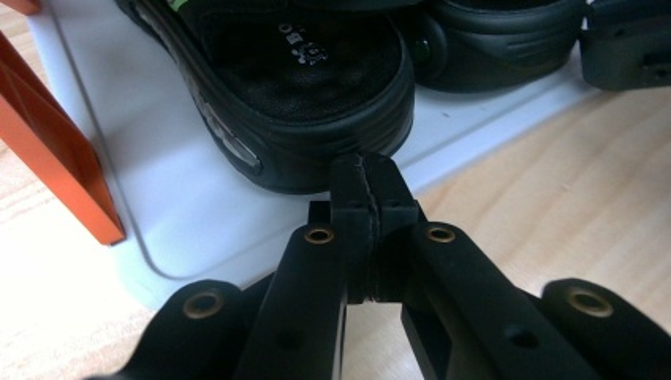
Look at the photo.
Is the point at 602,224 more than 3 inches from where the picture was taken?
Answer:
Yes.
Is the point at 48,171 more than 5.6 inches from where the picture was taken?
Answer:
No.
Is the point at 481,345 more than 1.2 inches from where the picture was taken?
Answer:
Yes.
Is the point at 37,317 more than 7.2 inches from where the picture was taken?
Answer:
No.
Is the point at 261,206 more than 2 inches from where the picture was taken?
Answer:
Yes.
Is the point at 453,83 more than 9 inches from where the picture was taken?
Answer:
No.
